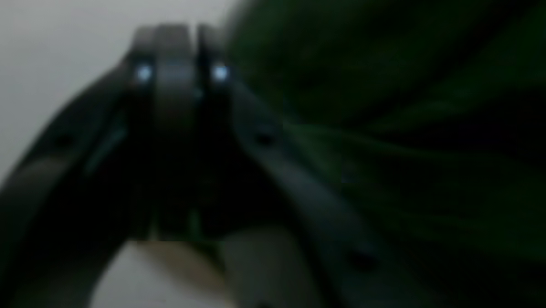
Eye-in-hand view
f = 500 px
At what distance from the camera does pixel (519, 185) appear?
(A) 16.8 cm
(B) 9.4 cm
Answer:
(A)
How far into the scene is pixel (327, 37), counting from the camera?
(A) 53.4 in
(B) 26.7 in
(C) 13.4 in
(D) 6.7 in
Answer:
(D)
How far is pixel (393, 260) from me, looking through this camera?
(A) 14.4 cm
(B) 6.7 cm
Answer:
(B)
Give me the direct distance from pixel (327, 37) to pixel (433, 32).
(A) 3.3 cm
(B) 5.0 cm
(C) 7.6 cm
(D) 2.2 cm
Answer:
(A)
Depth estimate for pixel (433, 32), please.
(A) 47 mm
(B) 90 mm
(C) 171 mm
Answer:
(C)
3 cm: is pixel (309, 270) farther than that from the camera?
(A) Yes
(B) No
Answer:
(A)
